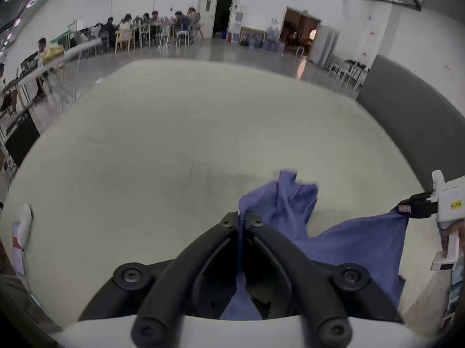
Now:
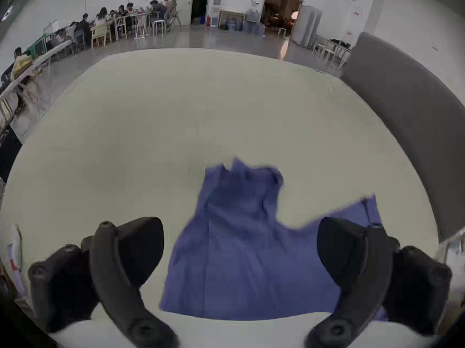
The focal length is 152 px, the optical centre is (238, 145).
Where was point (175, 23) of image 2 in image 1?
[198, 36]
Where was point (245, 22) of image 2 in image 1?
[265, 40]
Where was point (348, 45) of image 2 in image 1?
[363, 66]
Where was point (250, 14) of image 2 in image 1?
[270, 32]
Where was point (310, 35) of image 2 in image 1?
[327, 55]
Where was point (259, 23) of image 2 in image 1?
[278, 41]
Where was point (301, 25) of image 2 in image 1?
[318, 45]
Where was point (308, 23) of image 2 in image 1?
[325, 44]
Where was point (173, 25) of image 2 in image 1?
[196, 38]
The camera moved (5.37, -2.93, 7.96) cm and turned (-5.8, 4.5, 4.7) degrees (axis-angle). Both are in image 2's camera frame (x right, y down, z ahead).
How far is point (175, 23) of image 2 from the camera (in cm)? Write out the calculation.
Same point in image 1: (198, 36)
Lens distortion: too large to triangulate
Estimated depth ≈ 455.8 cm
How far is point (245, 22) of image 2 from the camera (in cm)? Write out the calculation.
Same point in image 1: (265, 40)
Lens distortion: too large to triangulate
Estimated depth ≈ 483.3 cm
